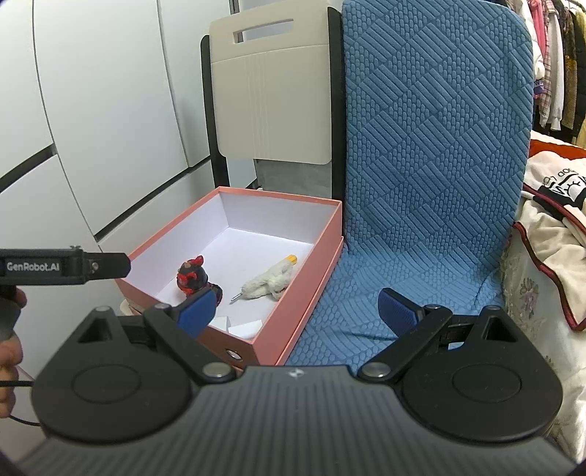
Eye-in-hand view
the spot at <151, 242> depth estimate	0.47 meters
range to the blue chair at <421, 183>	0.47 meters
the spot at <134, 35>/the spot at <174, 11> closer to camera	the spot at <134, 35>
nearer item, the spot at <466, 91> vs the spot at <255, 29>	the spot at <466, 91>
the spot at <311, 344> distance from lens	0.40 meters
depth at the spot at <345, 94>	0.44 meters
